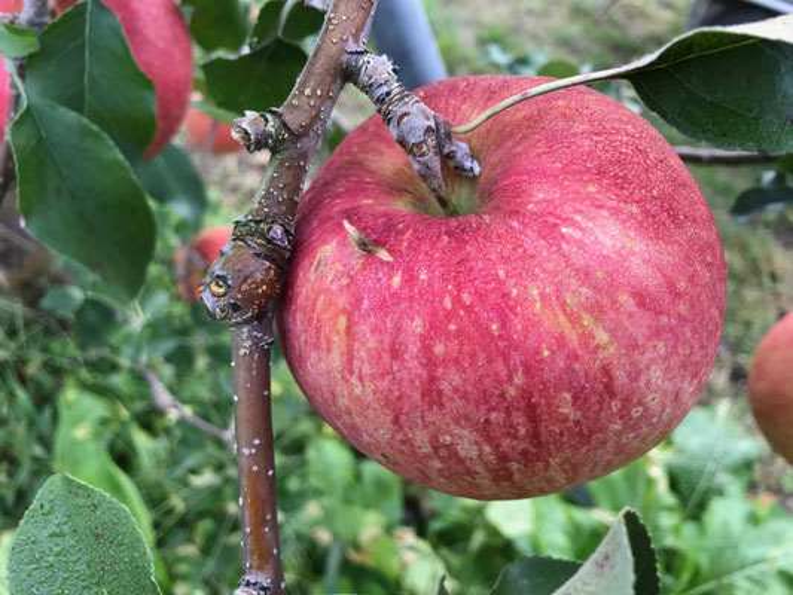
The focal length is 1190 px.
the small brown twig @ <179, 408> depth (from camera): 43.6 centimeters.
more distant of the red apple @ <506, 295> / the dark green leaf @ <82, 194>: The dark green leaf.
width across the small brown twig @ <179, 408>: 0.4 centimeters.
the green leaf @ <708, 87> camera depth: 22.1 centimeters.
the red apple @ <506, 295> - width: 7.9 centimeters.
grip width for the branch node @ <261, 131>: 0.7 centimeters.
